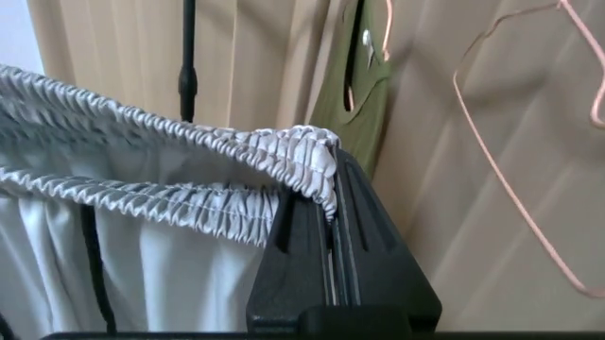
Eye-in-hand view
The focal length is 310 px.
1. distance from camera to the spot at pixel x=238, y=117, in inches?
Approximately 27.9 in.
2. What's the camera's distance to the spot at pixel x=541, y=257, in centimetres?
Approximately 57.4 cm.
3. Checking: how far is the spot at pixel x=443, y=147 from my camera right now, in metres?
Approximately 0.570 m.
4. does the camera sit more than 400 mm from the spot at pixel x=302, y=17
Yep.
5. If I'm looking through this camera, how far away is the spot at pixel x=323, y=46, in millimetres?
Approximately 576 mm.
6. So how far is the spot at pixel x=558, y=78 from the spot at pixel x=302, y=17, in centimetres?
Approximately 42.3 cm.
